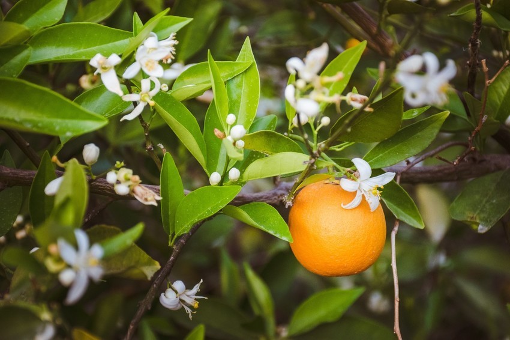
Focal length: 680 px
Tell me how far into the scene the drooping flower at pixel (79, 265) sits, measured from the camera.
39.3 centimetres
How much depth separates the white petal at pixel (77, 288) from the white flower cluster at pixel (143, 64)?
9.6 centimetres
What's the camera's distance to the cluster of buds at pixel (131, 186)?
47.9 centimetres
